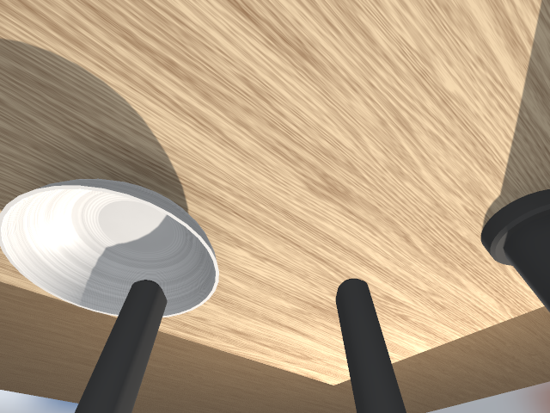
What's the range from the camera to the bowl at (107, 244), in inches? Just the number.
11.5
What's the range from the camera to pixel (307, 189), in inches? Just the number.
10.0
What's the range from the camera to pixel (106, 21), in inches? Just the number.
6.7
What's the range from the camera to pixel (128, 323), in inches? Just the number.
3.7
What's the range from the camera to pixel (335, 76), in inches? Just the number.
7.5
What's the range from the camera to pixel (129, 163), in inches? Just the number.
9.3
